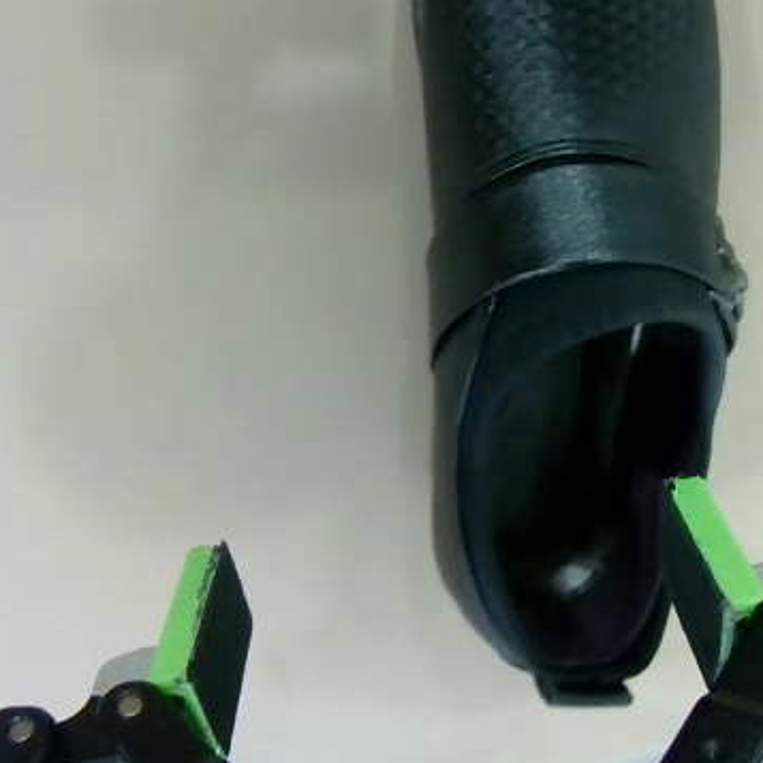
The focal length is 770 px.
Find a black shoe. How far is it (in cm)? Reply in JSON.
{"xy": [586, 272], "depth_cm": 14.9}
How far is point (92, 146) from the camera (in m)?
0.22
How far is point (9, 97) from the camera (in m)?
0.21
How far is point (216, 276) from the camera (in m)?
0.23
